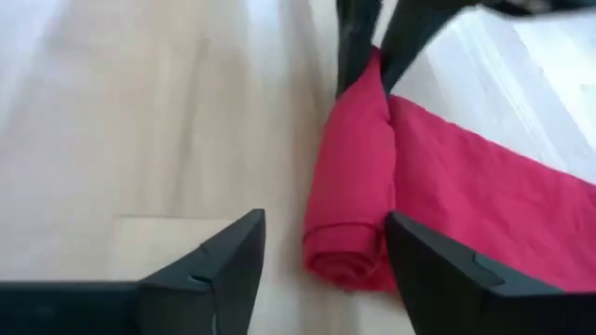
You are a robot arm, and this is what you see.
Of the spot at pixel (426, 116) and the spot at pixel (324, 278), the one sitting further away is the spot at pixel (426, 116).
Along the camera's viewing axis, the spot at pixel (289, 180) is 5.7 inches out.
The spot at pixel (547, 196) is at a depth of 7.4 inches.
Looking at the spot at pixel (40, 217) and the spot at pixel (419, 280), what sits nearer the lens is the spot at pixel (419, 280).
The actual distance between the spot at pixel (426, 116) and the spot at pixel (419, 280) is close to 5.4 inches.
The spot at pixel (427, 107) lies at roughly 8.1 inches from the camera.
Taking depth into account, the spot at pixel (324, 278) and the spot at pixel (40, 217) are 4.3 inches apart.
